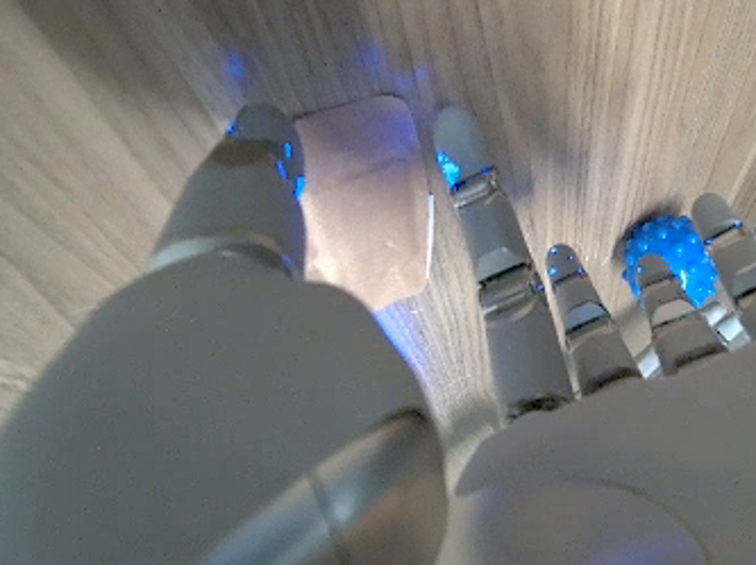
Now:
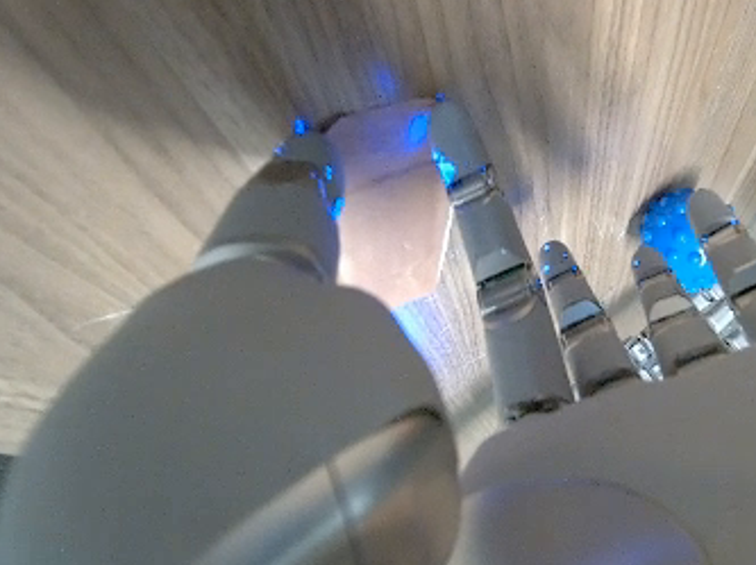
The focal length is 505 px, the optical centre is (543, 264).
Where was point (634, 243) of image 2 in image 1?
[621, 265]
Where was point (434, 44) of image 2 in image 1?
[420, 62]
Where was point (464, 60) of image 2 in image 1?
[448, 78]
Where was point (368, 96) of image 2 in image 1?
[358, 107]
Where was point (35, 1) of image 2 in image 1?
[64, 5]
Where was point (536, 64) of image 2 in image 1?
[517, 86]
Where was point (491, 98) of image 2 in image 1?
[474, 116]
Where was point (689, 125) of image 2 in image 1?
[669, 154]
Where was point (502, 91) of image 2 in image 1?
[485, 110]
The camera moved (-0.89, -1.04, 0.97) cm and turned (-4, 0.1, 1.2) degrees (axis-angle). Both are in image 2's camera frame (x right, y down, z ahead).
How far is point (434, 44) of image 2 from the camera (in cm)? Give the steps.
Same point in image 1: (420, 62)
Lens distortion: small, but non-square pixels can throw off triangulation
Depth by eye: about 13.8 cm
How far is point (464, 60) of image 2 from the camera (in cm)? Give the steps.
Same point in image 1: (448, 78)
Lens distortion: small, but non-square pixels can throw off triangulation
Depth by eye: about 14.8 cm
